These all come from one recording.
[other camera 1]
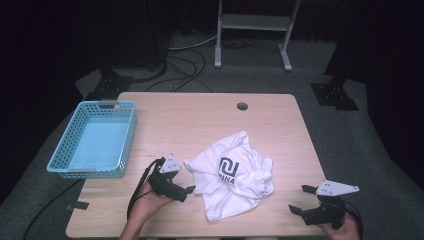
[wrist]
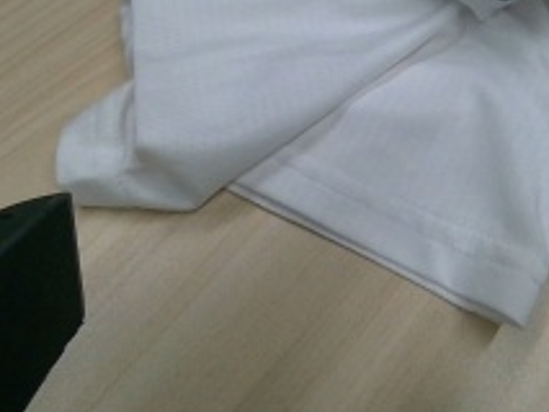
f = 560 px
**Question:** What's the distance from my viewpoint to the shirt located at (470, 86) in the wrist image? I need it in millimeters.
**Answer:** ~173mm

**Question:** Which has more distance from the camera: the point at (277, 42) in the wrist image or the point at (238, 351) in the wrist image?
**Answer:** The point at (277, 42) in the wrist image

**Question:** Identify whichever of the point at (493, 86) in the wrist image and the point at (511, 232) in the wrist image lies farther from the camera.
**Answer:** The point at (493, 86) in the wrist image

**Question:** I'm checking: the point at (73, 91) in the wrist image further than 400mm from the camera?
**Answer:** No

